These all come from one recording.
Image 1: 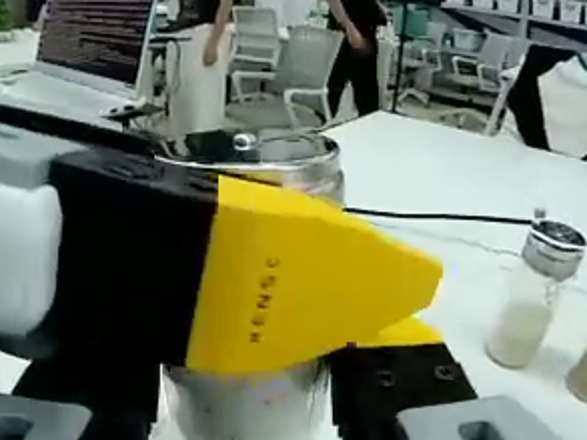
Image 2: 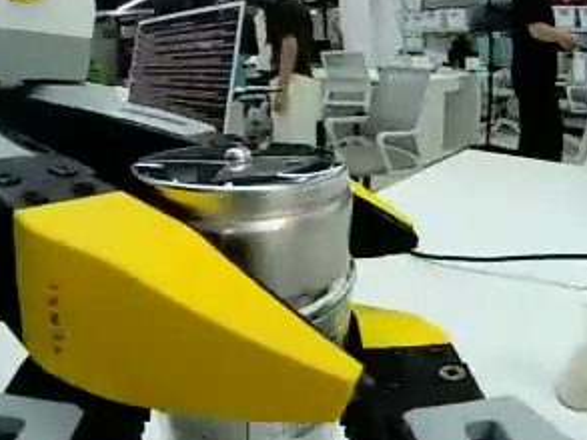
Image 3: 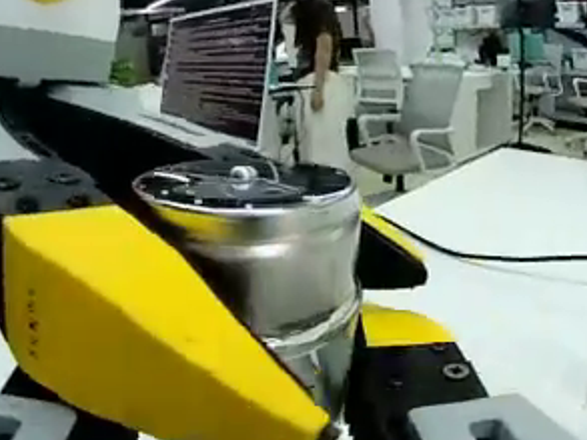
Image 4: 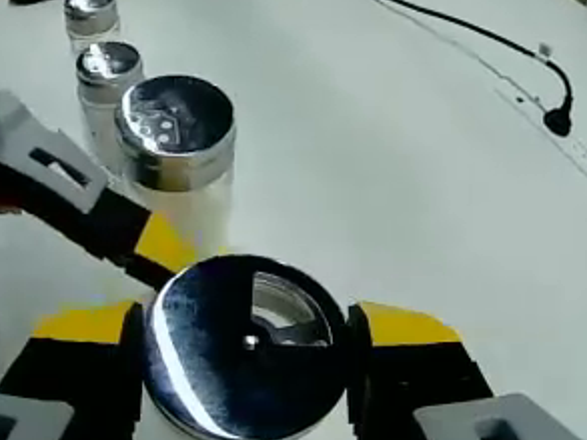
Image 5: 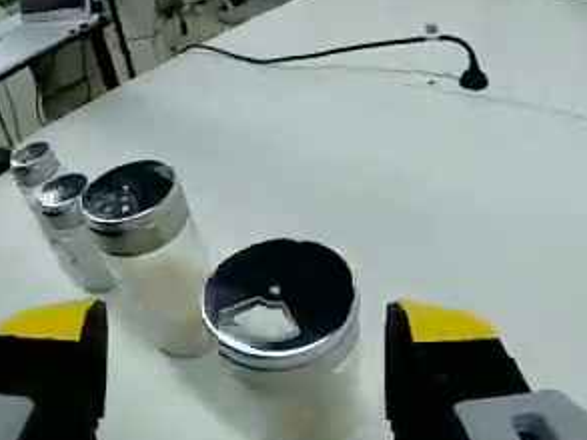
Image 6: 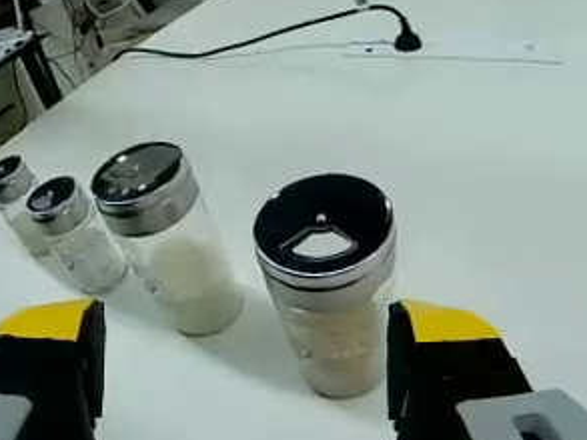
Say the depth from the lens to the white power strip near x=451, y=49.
0.491 metres

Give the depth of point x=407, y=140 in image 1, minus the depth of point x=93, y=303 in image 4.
0.682 metres

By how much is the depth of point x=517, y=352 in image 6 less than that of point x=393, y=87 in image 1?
4.094 metres

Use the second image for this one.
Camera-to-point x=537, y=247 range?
0.561 metres

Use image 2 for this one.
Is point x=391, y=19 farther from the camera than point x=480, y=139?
yes

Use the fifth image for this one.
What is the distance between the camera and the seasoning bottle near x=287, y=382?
0.142 metres

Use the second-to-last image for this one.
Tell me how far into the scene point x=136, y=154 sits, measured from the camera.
0.472 metres

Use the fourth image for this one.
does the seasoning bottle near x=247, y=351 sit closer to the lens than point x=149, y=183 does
yes

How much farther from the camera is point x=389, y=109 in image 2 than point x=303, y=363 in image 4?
2.328 metres

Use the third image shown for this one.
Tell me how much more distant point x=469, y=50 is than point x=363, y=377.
4.895 metres

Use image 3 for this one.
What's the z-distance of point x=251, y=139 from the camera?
0.626 metres

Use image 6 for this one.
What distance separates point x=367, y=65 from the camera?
0.502 metres

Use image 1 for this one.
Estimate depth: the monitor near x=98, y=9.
0.569 metres

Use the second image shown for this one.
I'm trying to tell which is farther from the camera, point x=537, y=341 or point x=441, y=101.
point x=441, y=101

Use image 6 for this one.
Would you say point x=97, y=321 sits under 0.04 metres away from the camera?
no

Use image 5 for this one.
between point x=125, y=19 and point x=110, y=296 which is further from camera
point x=125, y=19

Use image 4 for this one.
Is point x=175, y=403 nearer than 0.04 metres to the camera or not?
no

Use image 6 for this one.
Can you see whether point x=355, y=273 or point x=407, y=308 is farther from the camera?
point x=355, y=273

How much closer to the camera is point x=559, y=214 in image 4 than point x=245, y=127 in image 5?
0.144 metres

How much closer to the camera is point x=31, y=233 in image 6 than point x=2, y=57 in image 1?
1.308 metres

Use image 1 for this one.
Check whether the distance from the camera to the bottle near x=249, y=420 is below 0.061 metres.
no

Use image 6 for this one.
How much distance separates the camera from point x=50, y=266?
0.339 metres

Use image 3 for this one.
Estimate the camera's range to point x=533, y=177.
0.818 metres

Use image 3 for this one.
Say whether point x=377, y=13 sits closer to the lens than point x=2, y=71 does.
no

